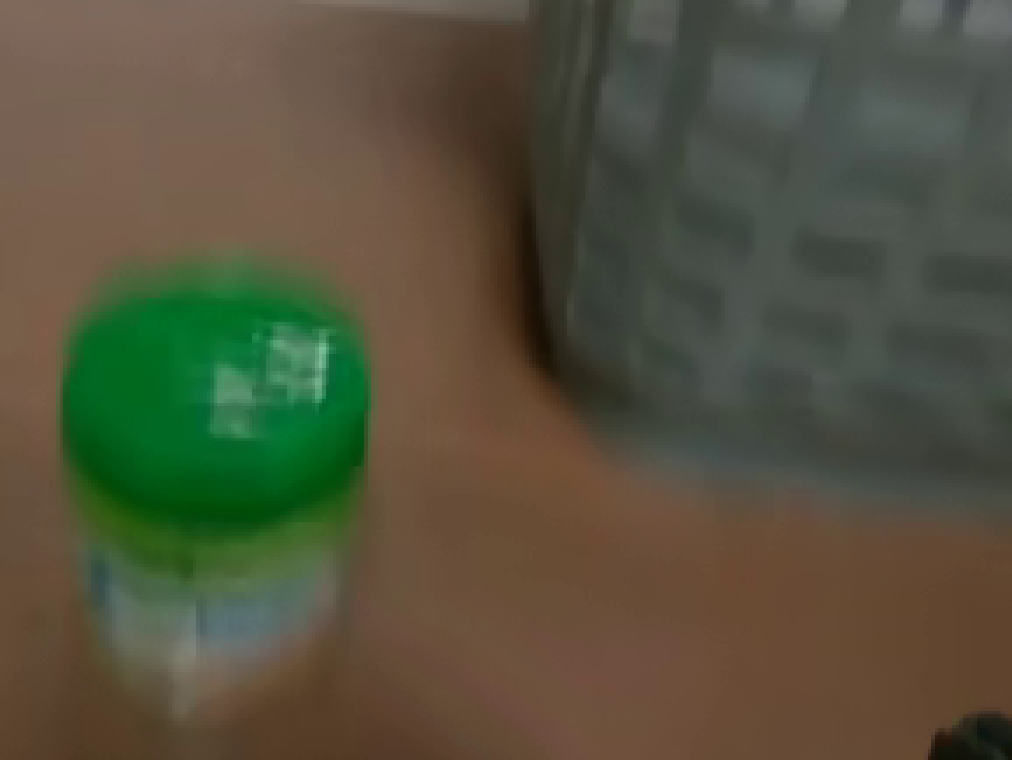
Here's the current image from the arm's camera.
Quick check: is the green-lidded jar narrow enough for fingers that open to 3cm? no
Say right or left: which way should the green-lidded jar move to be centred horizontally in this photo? right
